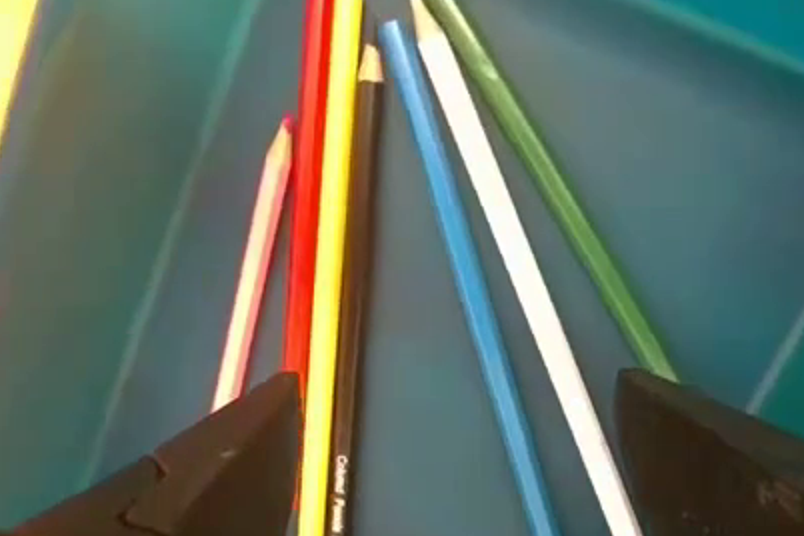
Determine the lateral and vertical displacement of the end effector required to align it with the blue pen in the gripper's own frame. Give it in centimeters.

Left 0.9 cm, up 5.3 cm

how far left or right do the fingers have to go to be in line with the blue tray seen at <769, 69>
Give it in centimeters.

Right 8.0 cm

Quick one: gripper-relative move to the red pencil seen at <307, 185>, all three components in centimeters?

Left 3.5 cm, up 1.9 cm, forward 7.7 cm

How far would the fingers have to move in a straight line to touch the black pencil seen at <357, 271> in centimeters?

7.4 cm

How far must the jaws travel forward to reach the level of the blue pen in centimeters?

8.3 cm

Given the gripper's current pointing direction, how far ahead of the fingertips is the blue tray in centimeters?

6.9 cm

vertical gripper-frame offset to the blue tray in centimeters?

Up 4.9 cm

